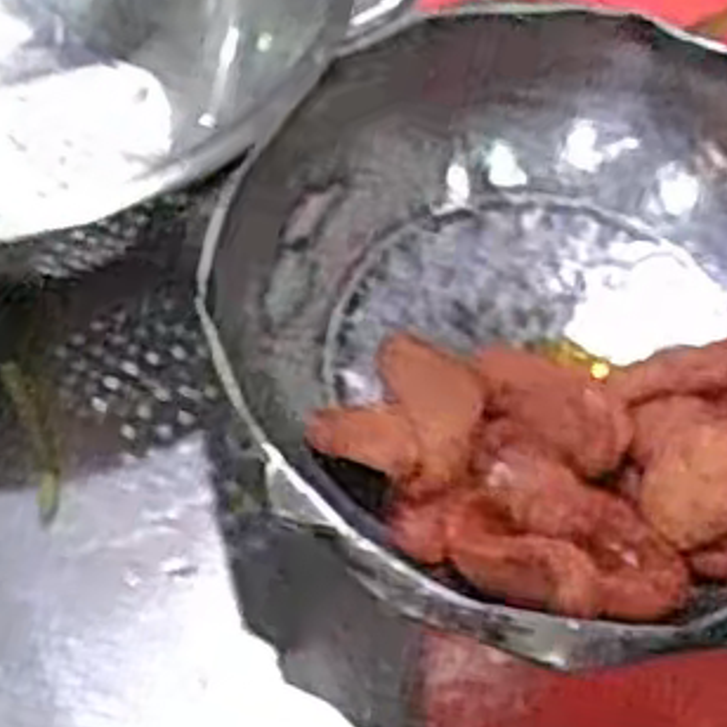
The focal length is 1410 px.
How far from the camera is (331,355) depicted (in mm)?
621

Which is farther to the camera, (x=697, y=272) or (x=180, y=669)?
(x=697, y=272)

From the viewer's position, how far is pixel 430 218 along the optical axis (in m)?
0.658

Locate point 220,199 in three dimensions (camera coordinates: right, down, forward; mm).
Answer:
(-57, -66, 568)

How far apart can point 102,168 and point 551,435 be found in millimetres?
306

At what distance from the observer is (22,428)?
64.8 centimetres

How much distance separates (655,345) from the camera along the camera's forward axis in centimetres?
63.4

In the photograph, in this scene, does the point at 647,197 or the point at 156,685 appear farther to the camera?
the point at 647,197

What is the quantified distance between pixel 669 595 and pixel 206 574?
0.648ft

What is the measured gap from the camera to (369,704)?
57.2 cm

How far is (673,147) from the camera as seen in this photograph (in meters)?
0.644

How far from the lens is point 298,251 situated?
0.625 meters

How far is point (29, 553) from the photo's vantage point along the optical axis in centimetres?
61.2

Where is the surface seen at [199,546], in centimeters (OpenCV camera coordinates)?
(-7.1, 7.9, 60.9)

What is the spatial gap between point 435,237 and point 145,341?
14.7cm

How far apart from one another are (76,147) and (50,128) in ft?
0.058

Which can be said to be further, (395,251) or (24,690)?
(395,251)

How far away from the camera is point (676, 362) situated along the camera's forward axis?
0.609 metres

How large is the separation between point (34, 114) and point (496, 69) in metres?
0.266

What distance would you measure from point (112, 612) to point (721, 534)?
0.252m

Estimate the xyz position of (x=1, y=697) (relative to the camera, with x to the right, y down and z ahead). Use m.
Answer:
(-0.146, 0.134, 0.561)
